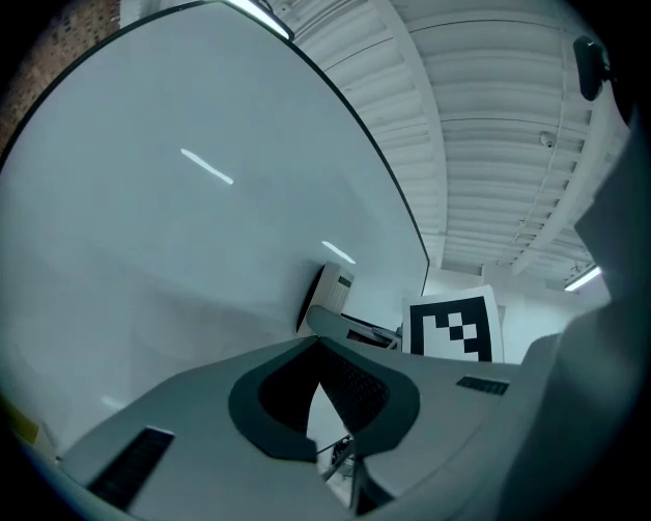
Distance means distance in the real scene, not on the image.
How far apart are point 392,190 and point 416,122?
1339 millimetres

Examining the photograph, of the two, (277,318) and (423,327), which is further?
(277,318)

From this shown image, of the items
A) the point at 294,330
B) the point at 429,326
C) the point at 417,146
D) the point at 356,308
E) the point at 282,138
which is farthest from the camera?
the point at 417,146

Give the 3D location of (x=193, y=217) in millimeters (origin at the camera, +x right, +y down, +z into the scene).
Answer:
(-134, -42, 127)

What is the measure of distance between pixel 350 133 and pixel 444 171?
168.2 centimetres

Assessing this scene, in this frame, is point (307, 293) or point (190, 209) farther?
point (307, 293)

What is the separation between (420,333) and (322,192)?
230 mm

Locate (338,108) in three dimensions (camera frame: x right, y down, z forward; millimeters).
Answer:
(29, -314, 244)

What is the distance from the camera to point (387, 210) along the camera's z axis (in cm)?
39.5

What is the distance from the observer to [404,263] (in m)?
0.520

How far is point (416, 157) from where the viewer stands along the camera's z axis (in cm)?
134.6

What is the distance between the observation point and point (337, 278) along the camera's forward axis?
0.718 ft

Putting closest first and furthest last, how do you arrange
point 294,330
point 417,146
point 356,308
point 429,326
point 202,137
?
point 429,326
point 202,137
point 294,330
point 356,308
point 417,146

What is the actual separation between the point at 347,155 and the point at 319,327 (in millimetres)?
309

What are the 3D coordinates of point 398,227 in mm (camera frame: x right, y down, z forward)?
(227, -100, 455)

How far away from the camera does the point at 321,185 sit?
239 millimetres

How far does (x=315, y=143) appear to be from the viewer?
0.221 meters

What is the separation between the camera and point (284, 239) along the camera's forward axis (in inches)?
8.03

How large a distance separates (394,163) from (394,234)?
163.3cm

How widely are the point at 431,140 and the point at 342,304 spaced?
5.655 ft

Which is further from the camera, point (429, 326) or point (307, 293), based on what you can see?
point (307, 293)

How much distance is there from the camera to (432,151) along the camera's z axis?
1151 mm

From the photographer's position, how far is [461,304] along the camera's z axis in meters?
0.086
